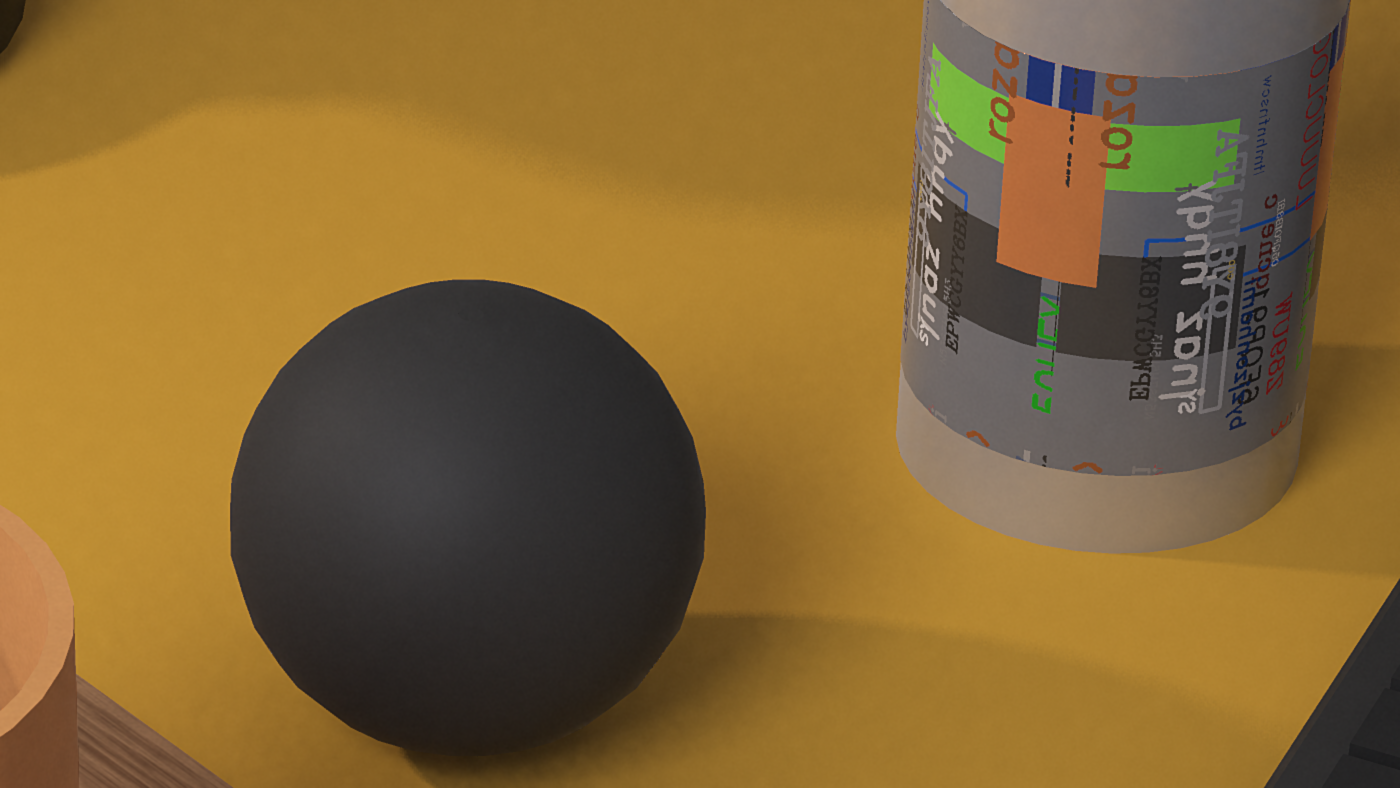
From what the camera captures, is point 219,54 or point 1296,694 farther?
point 219,54

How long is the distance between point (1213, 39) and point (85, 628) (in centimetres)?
19.8

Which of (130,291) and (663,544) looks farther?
(130,291)

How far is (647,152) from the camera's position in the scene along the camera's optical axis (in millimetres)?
981

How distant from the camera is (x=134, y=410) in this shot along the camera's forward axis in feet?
2.96

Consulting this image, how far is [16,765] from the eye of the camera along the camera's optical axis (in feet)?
2.08

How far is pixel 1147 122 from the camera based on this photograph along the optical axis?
0.83 m

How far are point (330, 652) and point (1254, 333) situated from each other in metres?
0.17

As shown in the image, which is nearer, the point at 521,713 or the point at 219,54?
the point at 521,713

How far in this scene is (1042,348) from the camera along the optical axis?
859 mm

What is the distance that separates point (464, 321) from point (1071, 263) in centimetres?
10.9

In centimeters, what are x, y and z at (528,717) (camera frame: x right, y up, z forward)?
(-2.5, -4.7, 79.5)

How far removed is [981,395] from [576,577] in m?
0.11

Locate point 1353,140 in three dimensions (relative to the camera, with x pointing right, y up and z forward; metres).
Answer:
(0.120, 0.046, 0.994)

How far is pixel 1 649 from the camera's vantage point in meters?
0.68

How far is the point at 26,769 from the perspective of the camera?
0.64 meters

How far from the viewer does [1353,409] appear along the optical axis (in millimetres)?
916

